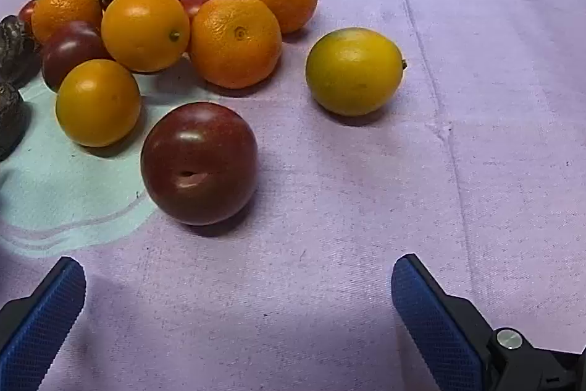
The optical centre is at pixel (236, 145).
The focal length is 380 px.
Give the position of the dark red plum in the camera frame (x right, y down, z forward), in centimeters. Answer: (-1.2, 0.3, 11.6)
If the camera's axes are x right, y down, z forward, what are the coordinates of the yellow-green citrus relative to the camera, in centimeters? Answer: (4.4, -3.1, 14.0)
